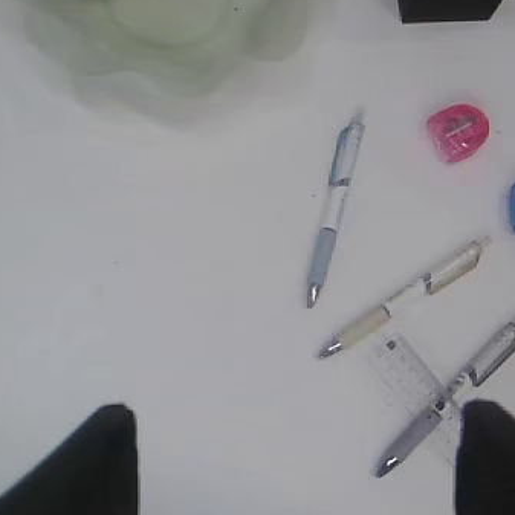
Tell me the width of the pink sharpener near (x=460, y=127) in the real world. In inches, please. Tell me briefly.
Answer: Width-wise, the pink sharpener near (x=460, y=127) comes in at 1.6 in.
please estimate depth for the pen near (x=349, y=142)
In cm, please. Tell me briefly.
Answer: The distance from the camera to the pen near (x=349, y=142) is 52.4 cm.
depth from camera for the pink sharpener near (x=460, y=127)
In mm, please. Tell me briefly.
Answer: From where the picture was taken, the pink sharpener near (x=460, y=127) is about 531 mm away.
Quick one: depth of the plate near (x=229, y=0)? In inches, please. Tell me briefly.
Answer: The distance between the lens and the plate near (x=229, y=0) is 21.6 in.
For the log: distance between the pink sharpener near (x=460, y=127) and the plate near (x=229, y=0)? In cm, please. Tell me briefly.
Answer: The estimated distance from the plate near (x=229, y=0) to the pink sharpener near (x=460, y=127) is 19.0 cm.
